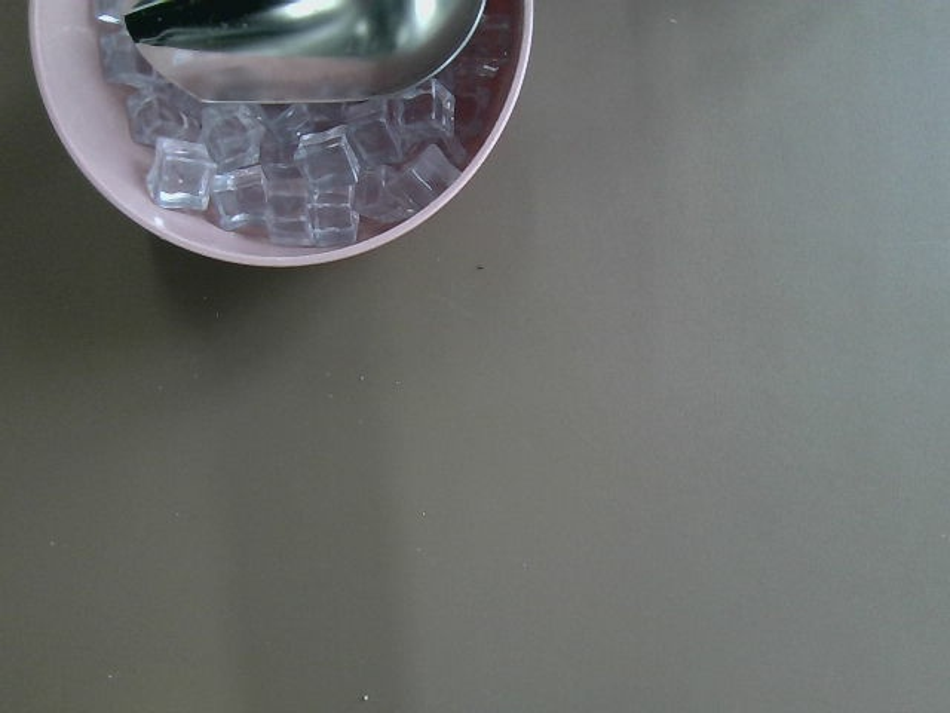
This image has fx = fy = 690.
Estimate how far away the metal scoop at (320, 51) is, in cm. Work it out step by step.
Actual size ≈ 13.1 cm
Endpoints: (141, 51), (459, 51)
Size in pixels = 459 − 141 = 318 px
Distance = focal length × actual size / size in pixels = 690 × 13.1 / 318 = 28.4 cm
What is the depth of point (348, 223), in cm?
31.3
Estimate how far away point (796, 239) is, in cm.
36.0
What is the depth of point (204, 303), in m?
0.37
